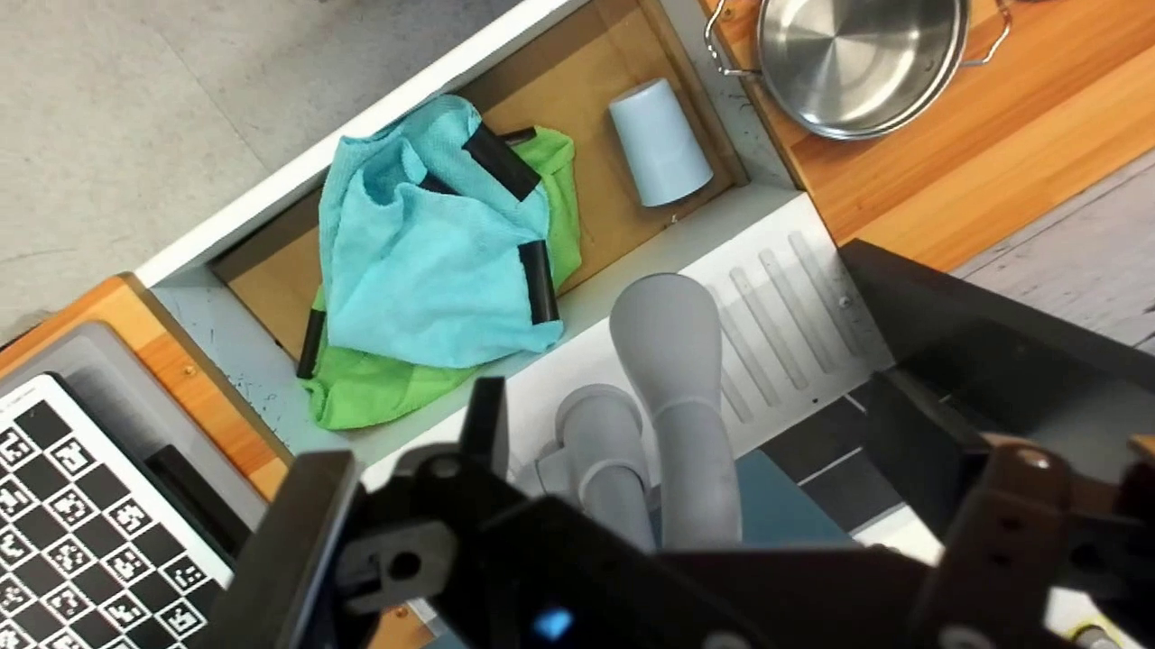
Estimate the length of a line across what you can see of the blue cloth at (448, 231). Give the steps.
True size ≈ 14.0 cm
Edge pixels: (320, 246), (549, 220)
Size in the image = √((549 − 320)² + (246 − 220)²) = 230 px
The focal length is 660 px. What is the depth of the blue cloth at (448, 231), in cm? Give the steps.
Distance = focal length × true size ÷ size in the image = 660 × 14.0 ÷ 230 = 40.2 cm
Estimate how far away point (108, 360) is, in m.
0.350
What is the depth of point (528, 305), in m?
0.388
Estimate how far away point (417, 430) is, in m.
0.393
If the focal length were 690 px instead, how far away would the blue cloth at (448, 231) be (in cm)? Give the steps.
Distance = focal length × true size ÷ size in the image = 690 × 14.0 ÷ 230 = 42.0 cm
